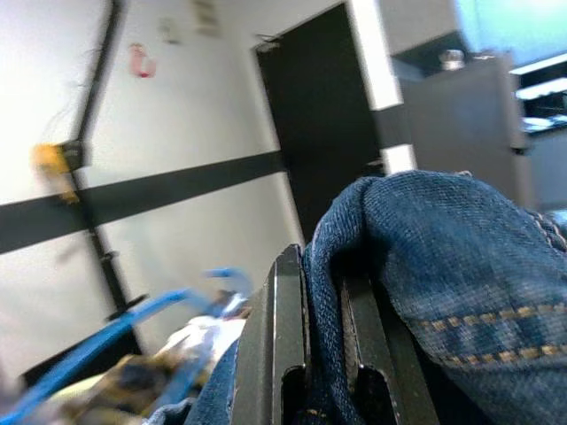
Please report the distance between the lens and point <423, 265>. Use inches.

about 2.9 inches

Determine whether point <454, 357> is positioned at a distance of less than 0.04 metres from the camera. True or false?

false

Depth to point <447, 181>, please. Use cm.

about 8.6 centimetres

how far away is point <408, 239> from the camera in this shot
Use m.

about 0.075 metres

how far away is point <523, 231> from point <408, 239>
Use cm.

about 2.5 centimetres

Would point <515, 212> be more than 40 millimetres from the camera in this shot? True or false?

true

